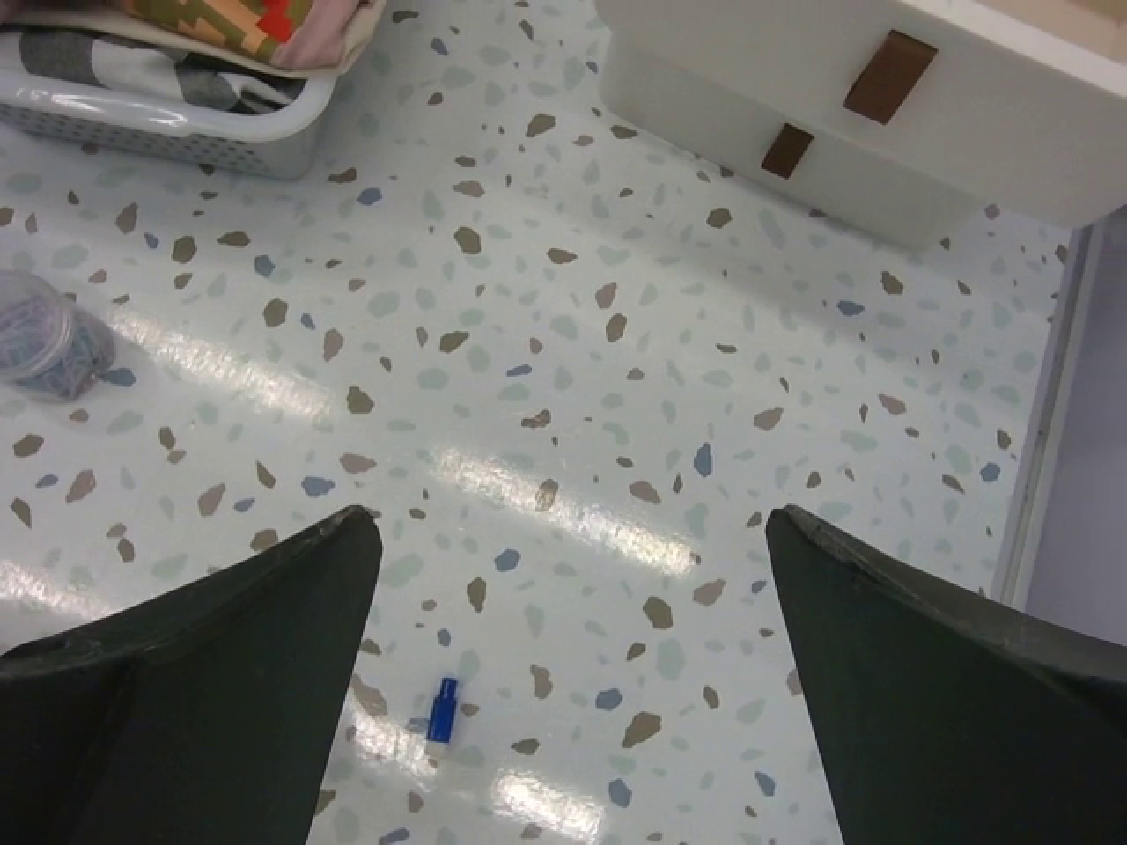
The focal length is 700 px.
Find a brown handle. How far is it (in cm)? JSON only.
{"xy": [902, 60], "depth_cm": 27.5}
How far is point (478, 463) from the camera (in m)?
0.424
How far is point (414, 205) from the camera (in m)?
0.456
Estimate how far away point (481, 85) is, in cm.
48.2
